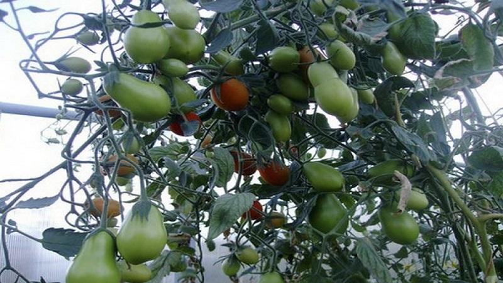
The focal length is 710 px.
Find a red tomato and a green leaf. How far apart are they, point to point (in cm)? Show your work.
Red tomato: at (178, 123), depth ≈ 92.5 cm
Green leaf: at (228, 212), depth ≈ 86.0 cm
Offset across the image ≈ 12.7 cm
Depth offset = 92.5 - 86.0 = 6.5 cm
Straight-line distance = √(offset across the image² + depth offset²) = √(12.7² + 6.5²) = 14.3 cm
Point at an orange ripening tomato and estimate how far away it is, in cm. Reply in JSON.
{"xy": [231, 95], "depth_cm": 89.7}
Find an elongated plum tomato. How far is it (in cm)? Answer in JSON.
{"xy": [138, 97], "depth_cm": 76.8}
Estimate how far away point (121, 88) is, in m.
0.77
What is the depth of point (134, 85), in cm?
76.9
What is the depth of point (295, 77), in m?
0.93
